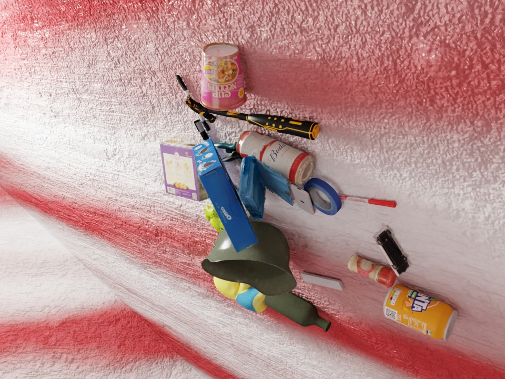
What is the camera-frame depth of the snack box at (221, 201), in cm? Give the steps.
Edges: (198, 144), (247, 247)
Real size across the line of sight: about 25.9 cm
Apparent size = sqrt((247 - 198)^2 + (247 - 144)^2) = 114 px
Focal length: about 480 px
Depth = focal length * real size / apparent size = 480 * 25.9 / 114 = 109.1 cm
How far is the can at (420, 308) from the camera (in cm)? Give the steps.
Edges: (385, 298), (453, 326)
Real size across the line of sight: about 16.3 cm
Apparent size = sqrt((453 - 385)^2 + (326 - 298)^2) = 74 px
Depth = focal length * real size / apparent size = 480 * 16.3 / 74 = 105.7 cm
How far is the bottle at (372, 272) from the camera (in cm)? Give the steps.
Edges: (348, 260), (395, 280)
Real size across the line of sight: about 11.6 cm
Apparent size = sqrt((395 - 348)^2 + (280 - 260)^2) = 51 px
Depth = focal length * real size / apparent size = 480 * 11.6 / 51 = 109.2 cm
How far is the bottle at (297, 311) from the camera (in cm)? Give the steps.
Edges: (266, 295), (328, 329)
Real size across the line of sight: about 20.7 cm
Apparent size = sqrt((328 - 266)^2 + (329 - 295)^2) = 71 px
Depth = focal length * real size / apparent size = 480 * 20.7 / 71 = 139.9 cm
